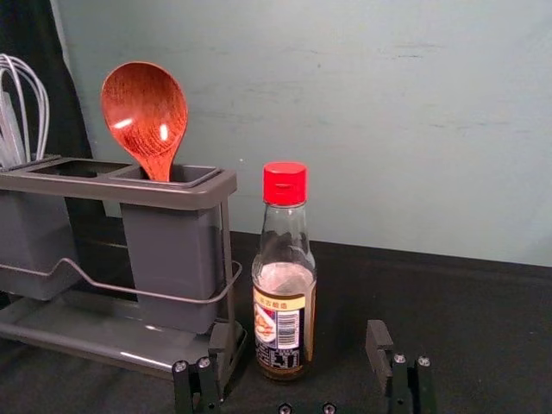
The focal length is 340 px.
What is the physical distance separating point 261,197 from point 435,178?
0.40 meters

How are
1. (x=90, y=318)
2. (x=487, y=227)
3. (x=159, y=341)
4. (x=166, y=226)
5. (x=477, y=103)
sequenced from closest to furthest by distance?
(x=166, y=226), (x=159, y=341), (x=90, y=318), (x=477, y=103), (x=487, y=227)

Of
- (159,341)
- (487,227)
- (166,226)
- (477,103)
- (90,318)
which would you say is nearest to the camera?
(166,226)

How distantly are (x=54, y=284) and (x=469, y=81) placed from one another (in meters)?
0.73

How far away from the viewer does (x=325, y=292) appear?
1.265ft

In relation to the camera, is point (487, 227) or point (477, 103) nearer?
point (477, 103)

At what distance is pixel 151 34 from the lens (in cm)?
76.3

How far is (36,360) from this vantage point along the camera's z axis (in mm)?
287

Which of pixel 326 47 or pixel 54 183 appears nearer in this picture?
pixel 54 183

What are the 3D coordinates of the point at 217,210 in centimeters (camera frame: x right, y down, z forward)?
(-4.1, 0.2, 24.0)

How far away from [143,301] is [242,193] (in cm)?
59.7

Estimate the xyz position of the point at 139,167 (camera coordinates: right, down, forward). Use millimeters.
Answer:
(-102, -30, 255)

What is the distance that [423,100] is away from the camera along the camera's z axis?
0.67m

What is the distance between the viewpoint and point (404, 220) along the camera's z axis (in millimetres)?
772

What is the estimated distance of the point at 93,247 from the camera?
1.657ft

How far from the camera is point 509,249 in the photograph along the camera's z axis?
735 millimetres

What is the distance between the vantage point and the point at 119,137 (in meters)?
0.24

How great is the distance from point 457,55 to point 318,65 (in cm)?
26.2

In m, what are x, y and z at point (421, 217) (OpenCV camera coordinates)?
(0.327, 0.022, 0.759)

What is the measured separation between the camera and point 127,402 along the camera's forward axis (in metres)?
0.25

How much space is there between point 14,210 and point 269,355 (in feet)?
0.75

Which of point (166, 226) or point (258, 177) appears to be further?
point (258, 177)

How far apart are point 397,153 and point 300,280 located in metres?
0.57
